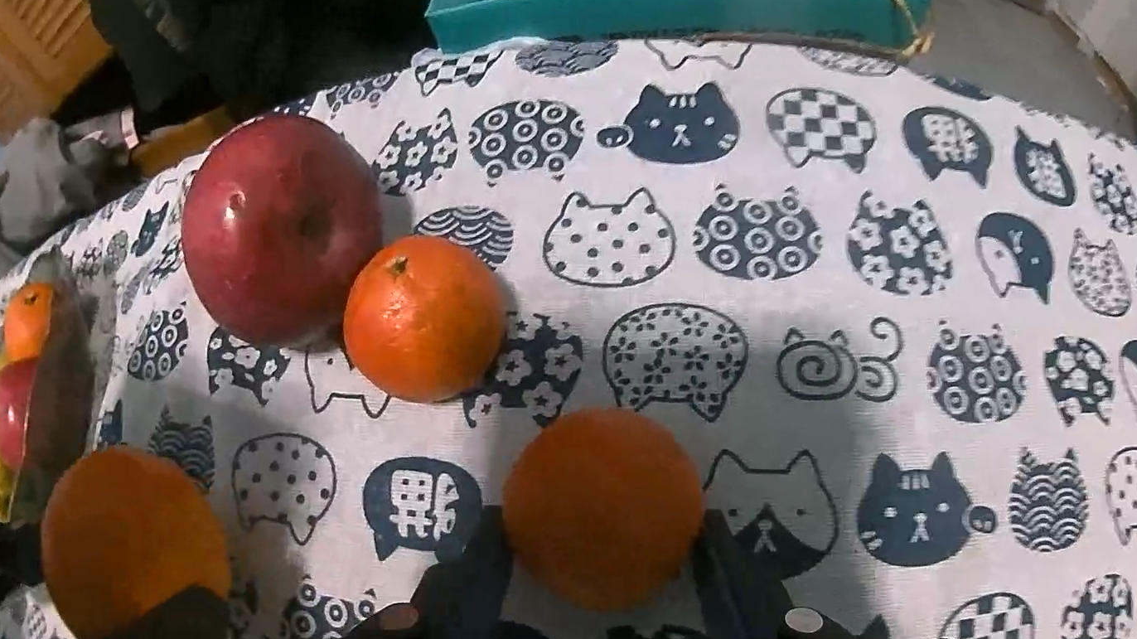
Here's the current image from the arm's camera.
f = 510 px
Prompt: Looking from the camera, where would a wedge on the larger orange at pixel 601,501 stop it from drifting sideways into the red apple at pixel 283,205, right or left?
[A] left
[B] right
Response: [A]

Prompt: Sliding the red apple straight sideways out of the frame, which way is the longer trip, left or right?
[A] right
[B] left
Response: [A]

